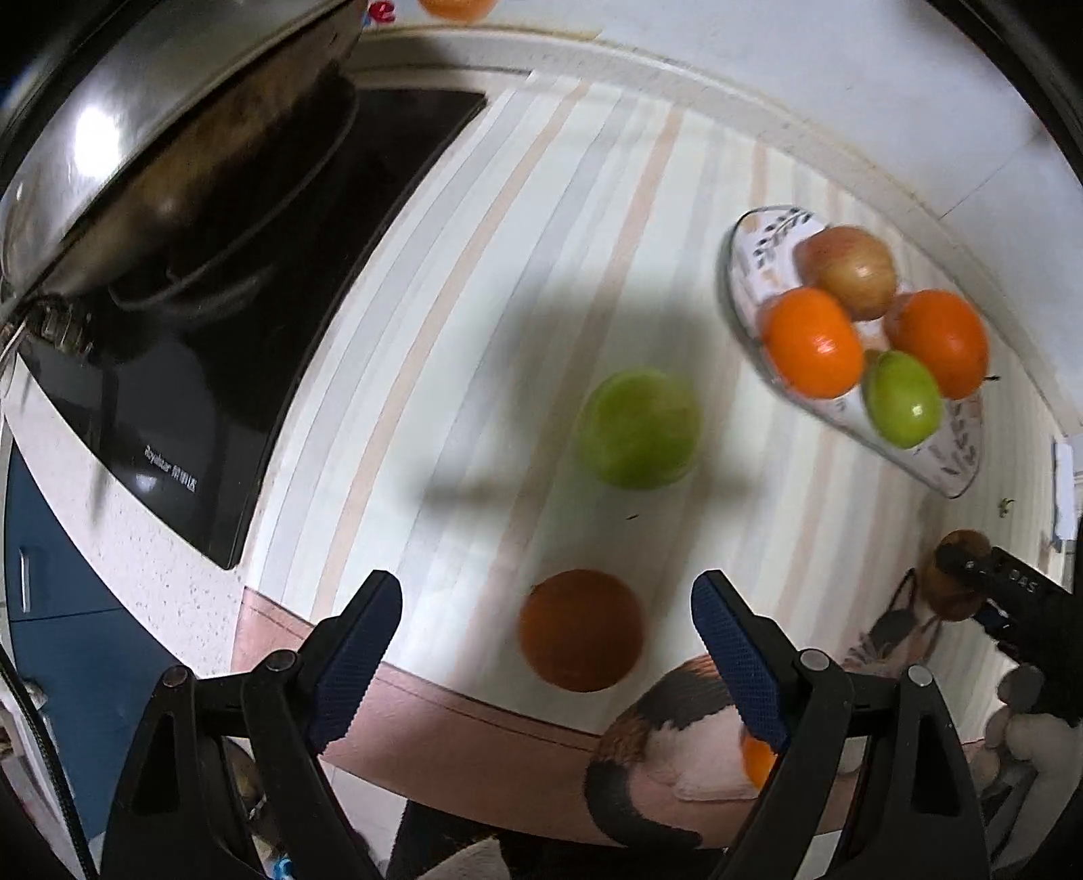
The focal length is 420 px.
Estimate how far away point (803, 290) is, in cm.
17.7
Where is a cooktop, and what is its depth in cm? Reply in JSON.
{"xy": [201, 343], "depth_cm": 20.7}
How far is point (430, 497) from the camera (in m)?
0.206
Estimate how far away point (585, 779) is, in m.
0.185
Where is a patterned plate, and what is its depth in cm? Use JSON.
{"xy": [757, 270], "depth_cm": 22.3}
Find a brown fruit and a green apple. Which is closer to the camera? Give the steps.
Brown fruit: at (844, 260), depth ≈ 17.9 cm
Green apple: at (641, 423), depth ≈ 15.6 cm
Depths: 15.6 < 17.9
Closer: green apple
